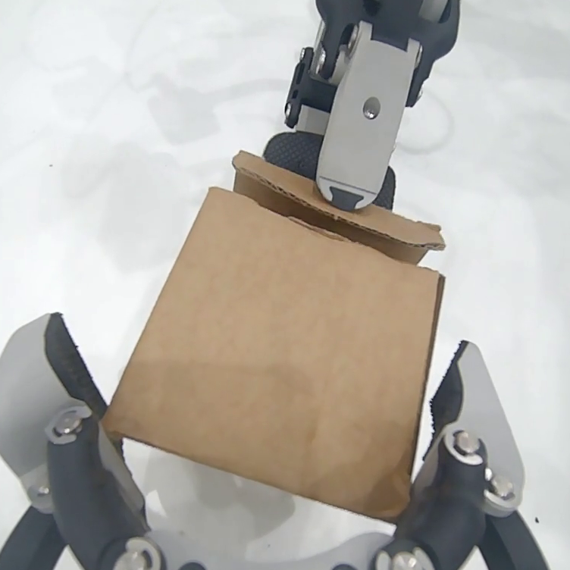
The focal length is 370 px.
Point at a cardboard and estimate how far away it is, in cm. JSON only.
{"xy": [281, 357], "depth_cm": 10.0}
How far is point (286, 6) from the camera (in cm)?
28.3
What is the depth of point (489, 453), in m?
0.083
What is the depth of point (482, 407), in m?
0.092
